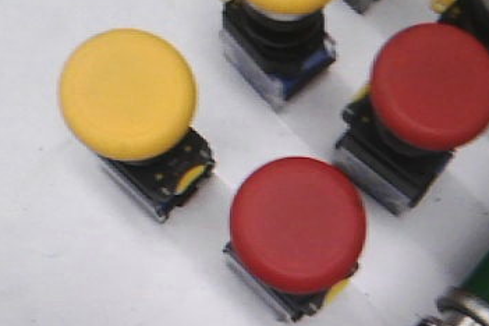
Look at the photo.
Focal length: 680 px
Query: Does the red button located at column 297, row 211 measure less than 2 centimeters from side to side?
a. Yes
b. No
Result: b
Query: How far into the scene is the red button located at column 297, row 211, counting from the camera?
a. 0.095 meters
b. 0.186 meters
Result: b
